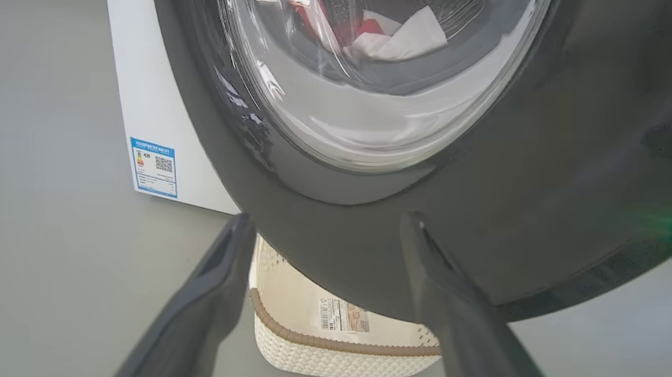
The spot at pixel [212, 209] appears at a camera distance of 64.5 centimetres.
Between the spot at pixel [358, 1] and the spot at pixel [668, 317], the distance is 89.5 centimetres.
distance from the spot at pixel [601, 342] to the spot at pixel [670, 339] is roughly 18.5 centimetres
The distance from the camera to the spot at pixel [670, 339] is 72.1 centimetres.
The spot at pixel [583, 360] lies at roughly 63.7 centimetres from the camera.
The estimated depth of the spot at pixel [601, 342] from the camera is 67.6 centimetres.
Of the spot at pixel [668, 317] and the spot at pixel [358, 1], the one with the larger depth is the spot at pixel [668, 317].
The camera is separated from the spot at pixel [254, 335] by 52.7 centimetres.
